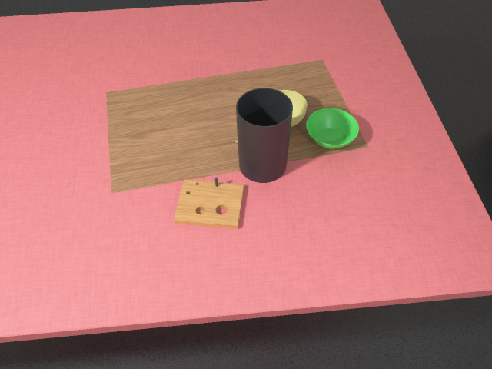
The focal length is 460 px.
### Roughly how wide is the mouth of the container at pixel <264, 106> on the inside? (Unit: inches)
4.3 inches

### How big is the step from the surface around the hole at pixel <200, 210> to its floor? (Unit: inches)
0.5 inches

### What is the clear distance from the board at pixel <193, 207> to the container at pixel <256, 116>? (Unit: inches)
1.0 inches

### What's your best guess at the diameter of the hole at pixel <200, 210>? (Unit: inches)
0.8 inches

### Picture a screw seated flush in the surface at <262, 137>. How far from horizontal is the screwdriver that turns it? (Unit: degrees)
1°

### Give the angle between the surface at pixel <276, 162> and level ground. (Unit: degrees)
89°

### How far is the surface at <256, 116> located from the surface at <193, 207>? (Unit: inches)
9.6 inches

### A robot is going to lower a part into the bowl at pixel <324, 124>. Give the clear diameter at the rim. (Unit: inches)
4.7 inches

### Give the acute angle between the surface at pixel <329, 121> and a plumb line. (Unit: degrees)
40°

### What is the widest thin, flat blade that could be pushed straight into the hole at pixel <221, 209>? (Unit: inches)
1.0 inches

